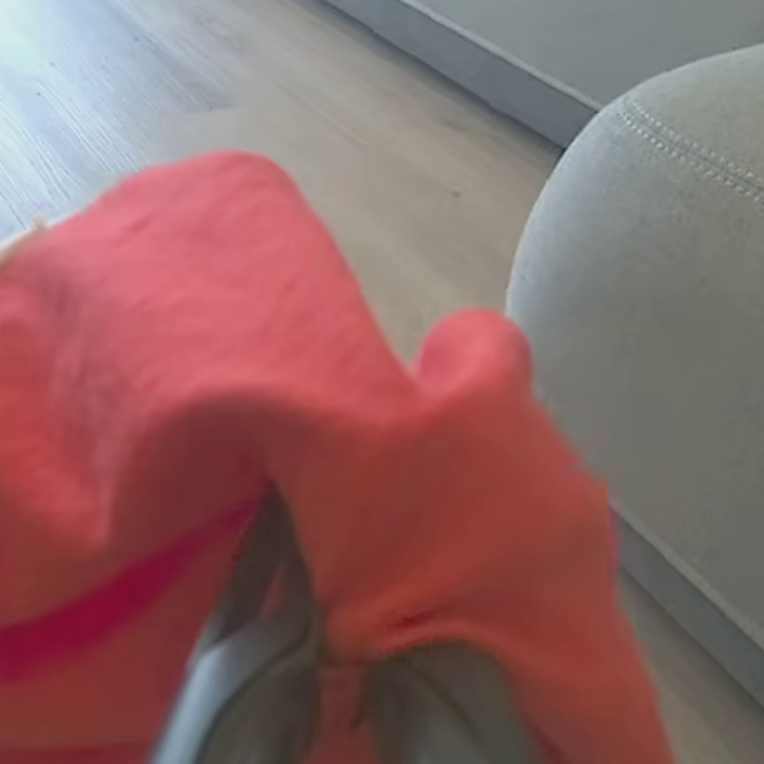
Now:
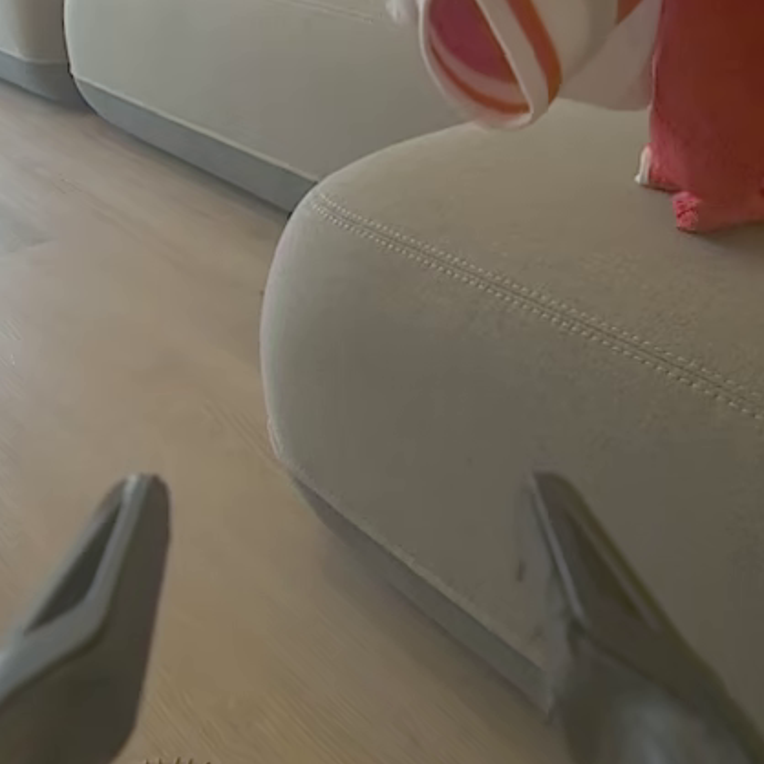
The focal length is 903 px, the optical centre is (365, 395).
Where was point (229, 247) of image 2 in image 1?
[418, 136]
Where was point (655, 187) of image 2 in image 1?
out of view
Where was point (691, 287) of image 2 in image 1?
out of view
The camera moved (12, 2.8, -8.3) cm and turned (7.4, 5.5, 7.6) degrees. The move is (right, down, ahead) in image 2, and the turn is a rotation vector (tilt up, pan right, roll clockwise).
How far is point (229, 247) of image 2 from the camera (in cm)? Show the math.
In image 1: (418, 136)
Lens distortion: small
Without the rotation = (418, 136) rotated by (-7.4, -5.5, -7.6) degrees = (305, 259)
Parallax in x = 305 - 229 = 76 px
Pixels from centre = 305 - 365 = -60 px
Depth = (focal length * move right - pixels from centre * move ahead) / parallax = (903 * 12 - (-60) * (-8.3)) / 76 = (10836 - 498) / 76 = 10338 / 76 = 136.0 cm
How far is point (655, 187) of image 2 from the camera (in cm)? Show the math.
In image 1: out of view, so can't triangulate
Depth by eye: about 54.8 cm
